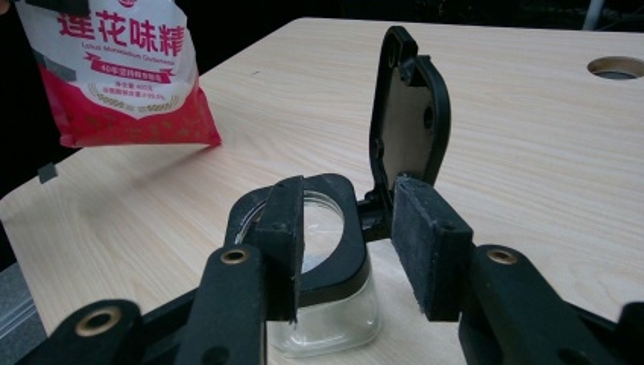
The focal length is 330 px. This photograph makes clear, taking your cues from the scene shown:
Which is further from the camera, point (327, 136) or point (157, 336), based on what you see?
point (327, 136)

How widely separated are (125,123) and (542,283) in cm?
36.2

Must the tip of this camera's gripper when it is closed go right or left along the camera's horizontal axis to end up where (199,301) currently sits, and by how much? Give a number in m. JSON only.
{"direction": "left", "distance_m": 0.030}

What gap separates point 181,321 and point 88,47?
31.5 centimetres

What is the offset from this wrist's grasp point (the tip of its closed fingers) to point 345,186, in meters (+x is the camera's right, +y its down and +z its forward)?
(0.005, -0.004, 0.073)

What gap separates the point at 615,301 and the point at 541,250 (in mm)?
44

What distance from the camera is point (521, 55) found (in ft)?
1.291

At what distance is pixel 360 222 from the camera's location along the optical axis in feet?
0.544

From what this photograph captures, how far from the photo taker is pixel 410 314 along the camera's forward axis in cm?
20.9

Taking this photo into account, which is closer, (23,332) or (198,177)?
(198,177)

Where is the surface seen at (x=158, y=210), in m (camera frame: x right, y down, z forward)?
(-0.168, 0.029, 0.339)

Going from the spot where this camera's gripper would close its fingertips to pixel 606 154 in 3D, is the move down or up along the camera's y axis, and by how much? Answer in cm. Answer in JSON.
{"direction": "up", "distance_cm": 2.9}

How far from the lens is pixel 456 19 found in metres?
1.737

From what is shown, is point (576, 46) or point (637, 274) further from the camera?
point (576, 46)

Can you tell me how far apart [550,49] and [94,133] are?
51.0cm

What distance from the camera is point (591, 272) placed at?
20.1 centimetres

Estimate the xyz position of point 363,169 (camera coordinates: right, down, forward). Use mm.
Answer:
(40, -12, 313)

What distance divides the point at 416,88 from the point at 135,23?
277 millimetres

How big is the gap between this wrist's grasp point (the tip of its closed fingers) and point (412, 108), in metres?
0.044

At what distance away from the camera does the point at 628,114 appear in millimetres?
288

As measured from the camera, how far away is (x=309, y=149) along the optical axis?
0.353m

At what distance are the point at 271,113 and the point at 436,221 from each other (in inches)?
14.87

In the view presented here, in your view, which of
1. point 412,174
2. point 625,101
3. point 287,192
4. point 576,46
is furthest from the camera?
point 576,46

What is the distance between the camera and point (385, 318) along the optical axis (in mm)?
210

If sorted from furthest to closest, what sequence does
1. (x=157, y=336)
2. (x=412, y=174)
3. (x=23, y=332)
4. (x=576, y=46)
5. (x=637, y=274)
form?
(x=23, y=332) → (x=576, y=46) → (x=637, y=274) → (x=412, y=174) → (x=157, y=336)

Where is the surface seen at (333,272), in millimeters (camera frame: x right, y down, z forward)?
(5, 41, 148)

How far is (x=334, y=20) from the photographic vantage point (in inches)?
24.60
